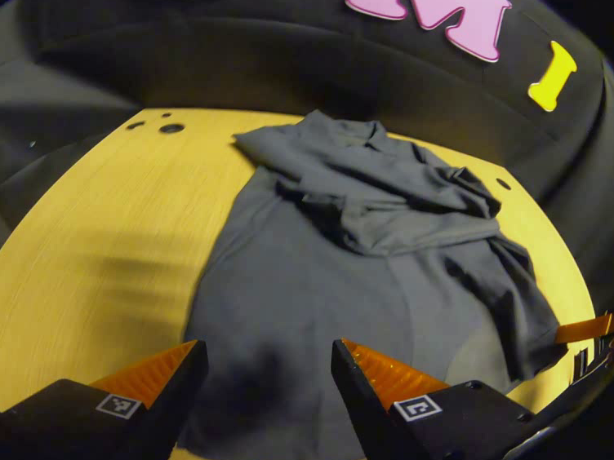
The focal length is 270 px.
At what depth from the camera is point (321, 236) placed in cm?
29.5

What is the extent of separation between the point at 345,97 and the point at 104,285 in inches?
22.52

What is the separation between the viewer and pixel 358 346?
0.428 feet

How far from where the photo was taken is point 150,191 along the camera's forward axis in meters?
0.302

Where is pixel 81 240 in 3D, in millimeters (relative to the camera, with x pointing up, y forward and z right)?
(-14, 221, -260)

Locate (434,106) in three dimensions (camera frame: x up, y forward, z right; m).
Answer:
(0.322, 0.496, 0.309)

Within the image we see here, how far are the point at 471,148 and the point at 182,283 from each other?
0.766 metres

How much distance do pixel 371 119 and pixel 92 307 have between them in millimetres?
649

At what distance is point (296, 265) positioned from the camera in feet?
0.855

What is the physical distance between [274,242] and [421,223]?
0.198 metres

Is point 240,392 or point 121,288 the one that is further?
point 121,288

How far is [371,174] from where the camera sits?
34.9 cm

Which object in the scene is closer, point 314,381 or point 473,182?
point 314,381

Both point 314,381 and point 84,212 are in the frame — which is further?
point 84,212

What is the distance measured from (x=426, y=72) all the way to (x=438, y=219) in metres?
0.368

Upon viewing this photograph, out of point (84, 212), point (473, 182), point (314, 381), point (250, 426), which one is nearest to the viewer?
point (250, 426)

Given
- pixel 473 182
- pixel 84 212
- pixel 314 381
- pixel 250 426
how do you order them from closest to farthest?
pixel 250 426
pixel 314 381
pixel 84 212
pixel 473 182

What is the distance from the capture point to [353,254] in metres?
0.285

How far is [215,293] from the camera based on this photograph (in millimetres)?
218

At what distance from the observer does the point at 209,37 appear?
33.8cm

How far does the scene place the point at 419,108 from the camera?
512mm

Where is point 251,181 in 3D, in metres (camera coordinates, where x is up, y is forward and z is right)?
(0.072, 0.328, -0.070)

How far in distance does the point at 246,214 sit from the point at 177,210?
0.285ft
